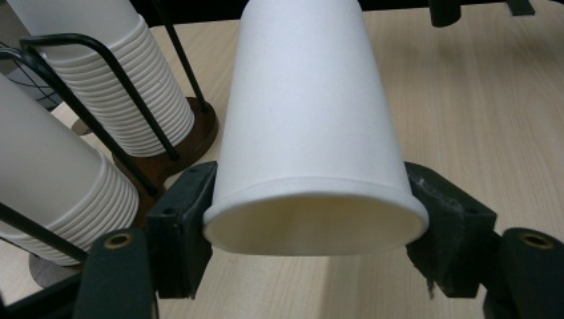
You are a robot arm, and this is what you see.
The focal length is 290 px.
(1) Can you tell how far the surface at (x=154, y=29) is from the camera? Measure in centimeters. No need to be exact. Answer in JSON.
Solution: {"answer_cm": 50}
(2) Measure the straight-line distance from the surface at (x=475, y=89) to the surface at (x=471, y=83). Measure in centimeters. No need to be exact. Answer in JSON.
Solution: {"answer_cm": 1}
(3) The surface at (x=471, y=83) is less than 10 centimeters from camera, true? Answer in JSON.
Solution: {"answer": false}
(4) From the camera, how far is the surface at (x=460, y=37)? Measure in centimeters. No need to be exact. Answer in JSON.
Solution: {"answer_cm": 32}
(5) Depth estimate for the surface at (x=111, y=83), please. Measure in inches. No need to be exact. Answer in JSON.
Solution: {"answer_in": 8}
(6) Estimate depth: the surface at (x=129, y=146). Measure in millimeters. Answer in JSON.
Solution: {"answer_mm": 254}
